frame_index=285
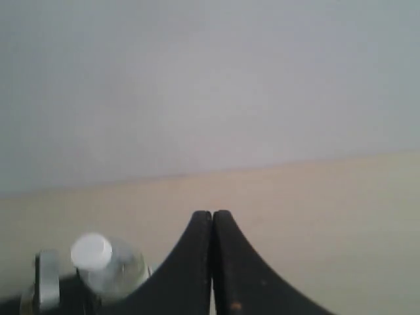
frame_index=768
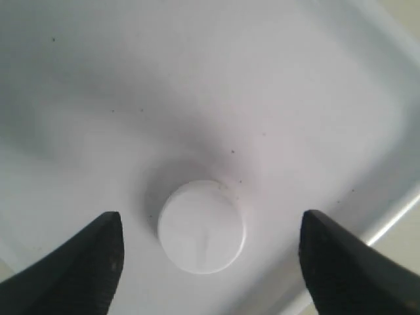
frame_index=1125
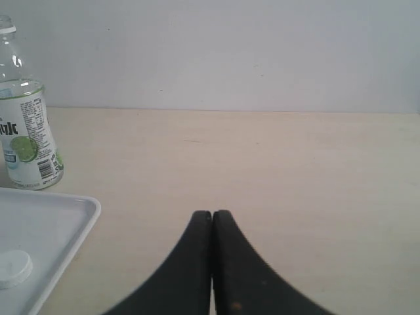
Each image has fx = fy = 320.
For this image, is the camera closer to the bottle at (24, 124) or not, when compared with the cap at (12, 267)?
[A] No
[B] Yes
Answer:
[A] No
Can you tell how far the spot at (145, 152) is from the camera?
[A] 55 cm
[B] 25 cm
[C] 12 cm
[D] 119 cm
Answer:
[A] 55 cm
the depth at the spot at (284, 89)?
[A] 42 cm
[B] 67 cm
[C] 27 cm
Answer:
[B] 67 cm
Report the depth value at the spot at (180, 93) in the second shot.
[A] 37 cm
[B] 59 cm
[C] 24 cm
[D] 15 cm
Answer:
[D] 15 cm
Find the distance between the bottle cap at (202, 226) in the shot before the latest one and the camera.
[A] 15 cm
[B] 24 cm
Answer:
[A] 15 cm
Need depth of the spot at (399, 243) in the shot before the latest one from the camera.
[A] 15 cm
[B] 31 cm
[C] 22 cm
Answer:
[A] 15 cm
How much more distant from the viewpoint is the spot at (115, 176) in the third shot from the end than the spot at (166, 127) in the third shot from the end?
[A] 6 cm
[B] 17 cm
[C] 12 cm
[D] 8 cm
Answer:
[C] 12 cm
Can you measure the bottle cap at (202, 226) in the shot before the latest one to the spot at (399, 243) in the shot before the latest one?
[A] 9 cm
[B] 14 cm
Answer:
[A] 9 cm
